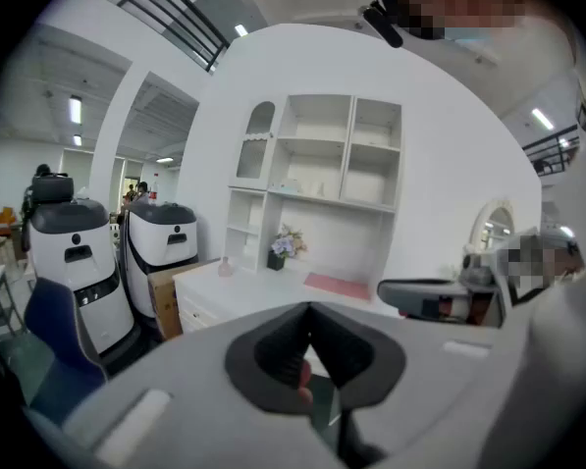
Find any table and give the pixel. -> (262, 292)
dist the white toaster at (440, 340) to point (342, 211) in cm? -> I can't find the white toaster in this picture.
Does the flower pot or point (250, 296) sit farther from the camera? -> My answer is the flower pot.
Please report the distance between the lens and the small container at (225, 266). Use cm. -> I'd say 78.0 centimetres.
